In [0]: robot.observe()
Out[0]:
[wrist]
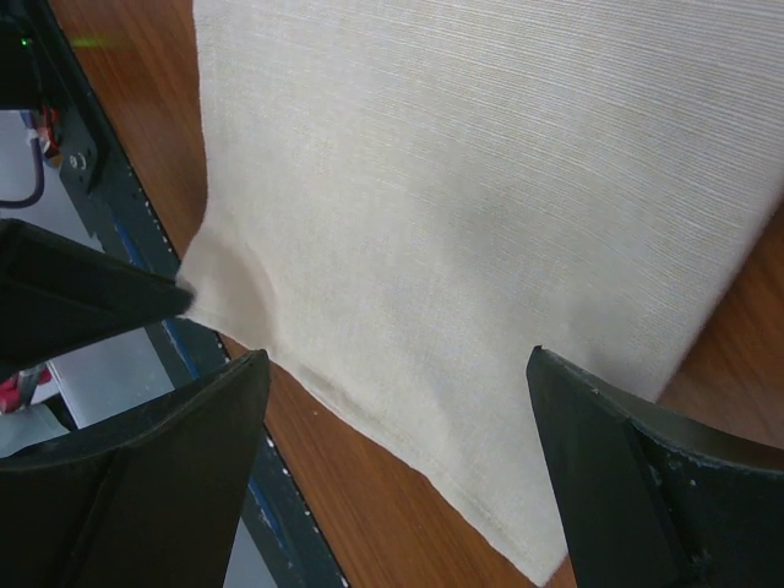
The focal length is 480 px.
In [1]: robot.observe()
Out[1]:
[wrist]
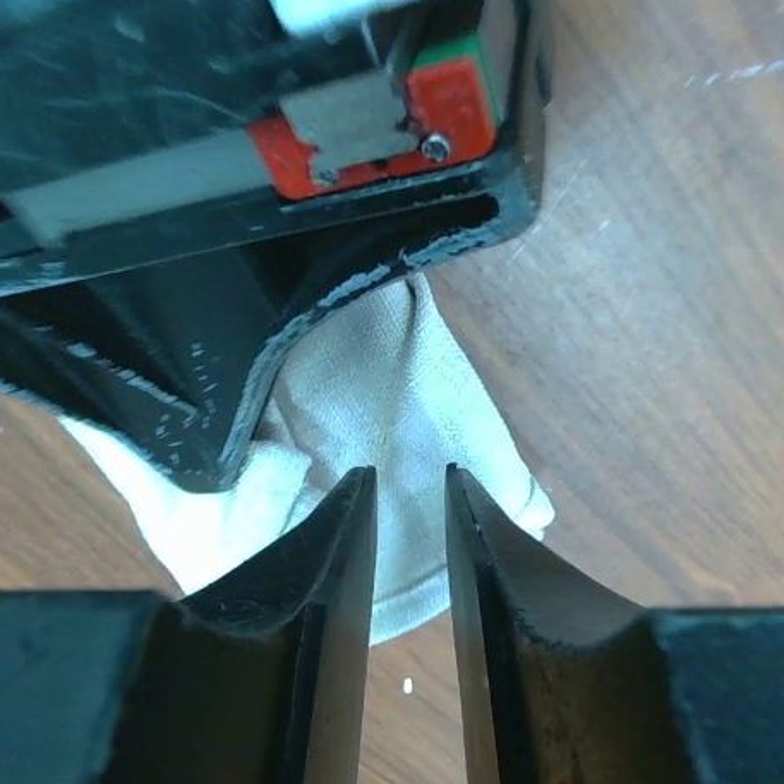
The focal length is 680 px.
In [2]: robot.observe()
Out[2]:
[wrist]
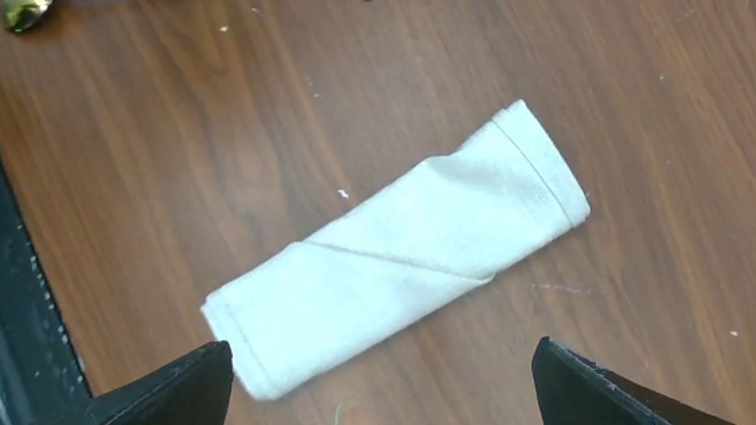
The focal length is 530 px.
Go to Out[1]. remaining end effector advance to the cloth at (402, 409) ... 2.3 cm
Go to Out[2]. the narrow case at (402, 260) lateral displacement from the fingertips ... Right by 1.2 cm
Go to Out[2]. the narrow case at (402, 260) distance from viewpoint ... 34.7 cm
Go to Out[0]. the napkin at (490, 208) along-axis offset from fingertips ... 5.4 cm
